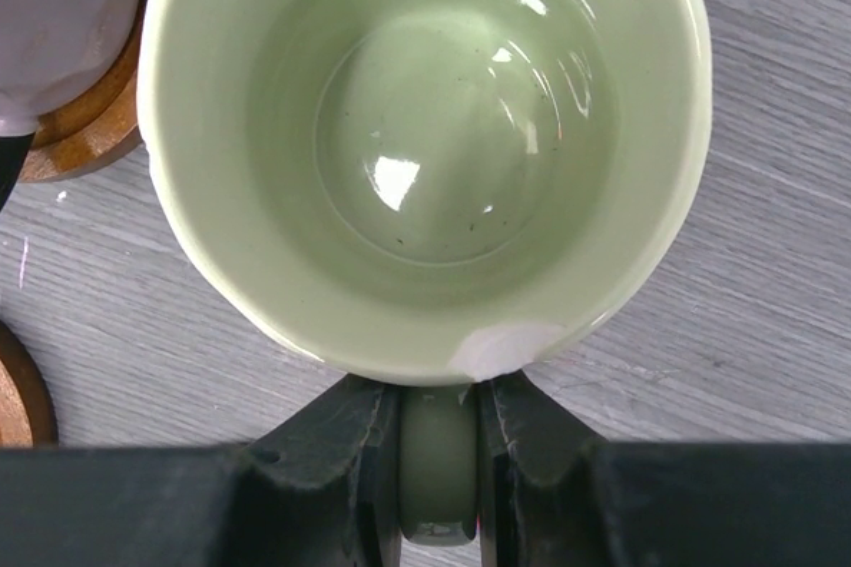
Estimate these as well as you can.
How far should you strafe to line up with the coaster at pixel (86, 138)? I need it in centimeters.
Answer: 10.2 centimeters to the left
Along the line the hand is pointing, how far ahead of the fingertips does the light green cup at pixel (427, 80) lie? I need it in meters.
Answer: 0.040 meters
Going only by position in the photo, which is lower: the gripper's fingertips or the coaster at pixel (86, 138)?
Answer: the gripper's fingertips
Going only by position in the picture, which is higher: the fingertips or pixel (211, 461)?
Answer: the fingertips
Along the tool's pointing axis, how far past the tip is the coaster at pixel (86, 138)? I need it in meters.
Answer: 0.061 meters
